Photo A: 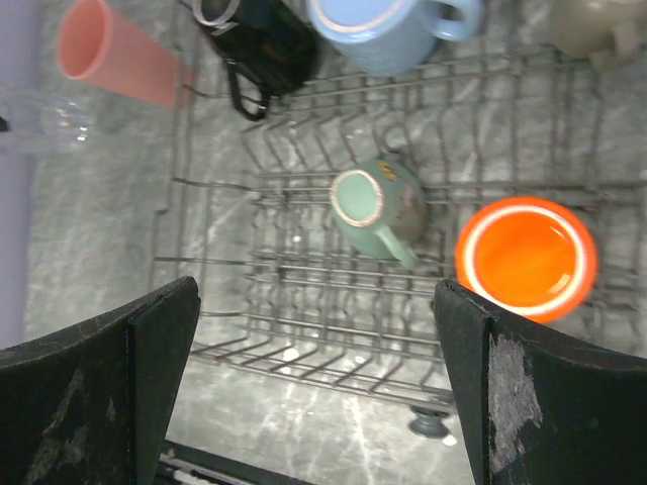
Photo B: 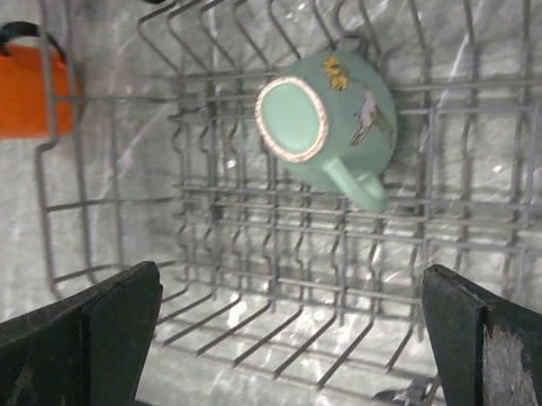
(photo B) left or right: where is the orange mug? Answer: left
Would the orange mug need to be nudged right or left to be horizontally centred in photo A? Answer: left
